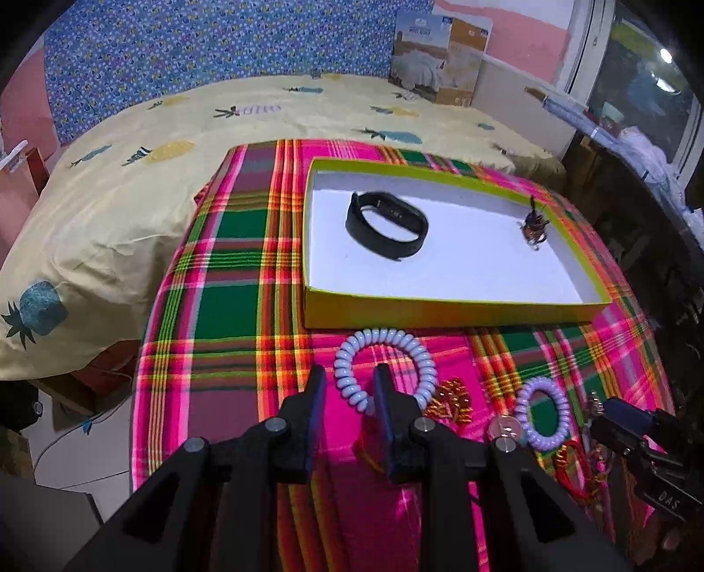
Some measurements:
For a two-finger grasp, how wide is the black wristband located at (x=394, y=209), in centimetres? 6.1 cm
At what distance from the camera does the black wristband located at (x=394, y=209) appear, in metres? 0.207 m
